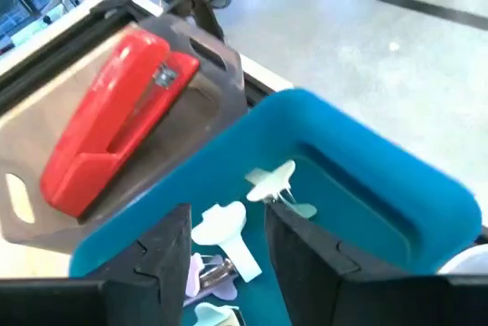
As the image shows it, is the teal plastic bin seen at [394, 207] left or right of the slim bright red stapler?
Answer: Right.
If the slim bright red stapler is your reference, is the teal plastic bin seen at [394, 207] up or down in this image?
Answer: Down.
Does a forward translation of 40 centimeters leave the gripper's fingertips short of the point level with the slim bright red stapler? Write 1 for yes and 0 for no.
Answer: 0
